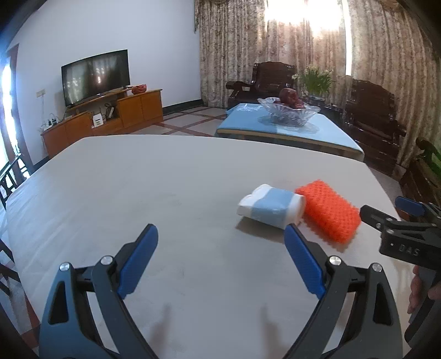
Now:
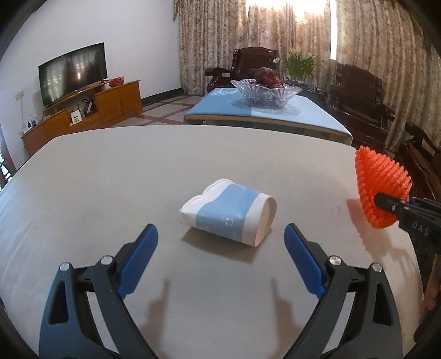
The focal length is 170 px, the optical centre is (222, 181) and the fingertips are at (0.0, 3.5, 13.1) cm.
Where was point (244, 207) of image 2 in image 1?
[285, 202]
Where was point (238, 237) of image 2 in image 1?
[281, 224]
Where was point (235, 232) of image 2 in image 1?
[280, 219]
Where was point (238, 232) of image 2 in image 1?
[281, 219]
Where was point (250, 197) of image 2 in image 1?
[287, 196]
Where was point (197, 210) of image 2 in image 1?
[252, 204]
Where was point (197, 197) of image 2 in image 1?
[249, 196]
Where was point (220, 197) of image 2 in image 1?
[266, 196]
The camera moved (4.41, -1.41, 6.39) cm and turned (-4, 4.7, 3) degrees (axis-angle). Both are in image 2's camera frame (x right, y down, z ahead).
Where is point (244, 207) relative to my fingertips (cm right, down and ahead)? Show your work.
In image 1: (285, 202)
Lens distortion: too large to triangulate
Estimated depth ≈ 14.2 cm
Right of the camera = (x - centre x) · depth / focal length = (244 - 222) · 14.2 / 170 = 1.8 cm
Down from the camera = (y - centre y) · depth / focal length = (207 - 181) · 14.2 / 170 = 2.2 cm
Offset = (right, down, depth) - fingertips = (1.8, 2.2, 14.2) - (0.0, 3.5, 13.1) = (1.8, -1.3, 1.1) cm
Would the fingertips close on that exact spot? maybe
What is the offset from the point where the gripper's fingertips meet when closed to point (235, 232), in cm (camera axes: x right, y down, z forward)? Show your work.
In image 1: (280, 219)
Lens distortion: too large to triangulate
Estimated depth ≈ 13.9 cm
Right of the camera ≈ 1.1 cm
Down from the camera ≈ 4.4 cm
Offset = (right, down, depth) - fingertips = (1.1, 4.4, 13.9) - (0.0, 3.5, 13.1) = (1.1, 0.9, 0.8) cm
Would the fingertips close on that exact spot? maybe
